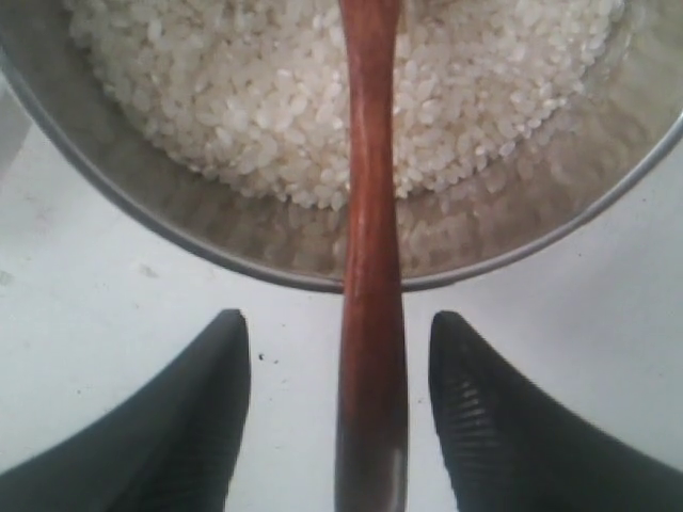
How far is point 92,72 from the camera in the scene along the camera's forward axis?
0.106 metres

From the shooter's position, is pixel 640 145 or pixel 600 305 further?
pixel 600 305

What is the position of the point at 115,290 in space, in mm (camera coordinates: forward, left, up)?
(178, 75, -20)

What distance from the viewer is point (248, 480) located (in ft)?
0.678

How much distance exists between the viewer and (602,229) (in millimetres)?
197

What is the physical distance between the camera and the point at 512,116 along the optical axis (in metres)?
0.126

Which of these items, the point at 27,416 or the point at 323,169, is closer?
the point at 323,169

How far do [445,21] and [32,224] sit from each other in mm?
138

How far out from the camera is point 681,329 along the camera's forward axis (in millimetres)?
215

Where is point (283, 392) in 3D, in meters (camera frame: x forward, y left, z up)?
(0.198, 0.021, -0.060)

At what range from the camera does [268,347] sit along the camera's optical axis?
7.54 inches

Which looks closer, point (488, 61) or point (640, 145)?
point (640, 145)

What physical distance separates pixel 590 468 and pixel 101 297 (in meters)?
0.158

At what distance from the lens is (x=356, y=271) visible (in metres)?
0.097

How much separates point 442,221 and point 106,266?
11.6 centimetres

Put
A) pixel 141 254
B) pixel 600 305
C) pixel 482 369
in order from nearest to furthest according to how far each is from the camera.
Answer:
pixel 482 369, pixel 141 254, pixel 600 305

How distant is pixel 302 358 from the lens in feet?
0.640

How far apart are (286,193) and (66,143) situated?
4.7 cm

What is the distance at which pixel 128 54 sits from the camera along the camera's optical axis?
10.8 cm

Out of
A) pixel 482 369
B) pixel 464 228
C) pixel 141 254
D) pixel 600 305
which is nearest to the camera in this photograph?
pixel 482 369

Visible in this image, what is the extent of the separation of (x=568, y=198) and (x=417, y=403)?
0.411 ft

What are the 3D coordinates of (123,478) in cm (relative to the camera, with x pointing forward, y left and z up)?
(6.4, 2.6, -3.0)

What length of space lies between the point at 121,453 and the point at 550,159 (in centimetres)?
10.2
